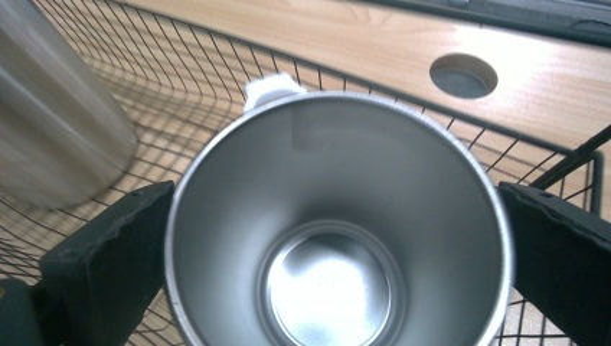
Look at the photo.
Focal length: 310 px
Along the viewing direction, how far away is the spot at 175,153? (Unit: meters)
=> roughly 0.22 m
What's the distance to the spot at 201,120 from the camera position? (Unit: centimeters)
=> roughly 24 cm
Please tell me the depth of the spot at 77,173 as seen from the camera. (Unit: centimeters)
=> roughly 19 cm
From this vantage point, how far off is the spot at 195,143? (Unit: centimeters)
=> roughly 23 cm
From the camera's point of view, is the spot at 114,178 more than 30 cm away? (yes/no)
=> no
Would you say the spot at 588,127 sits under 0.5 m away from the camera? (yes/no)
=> yes
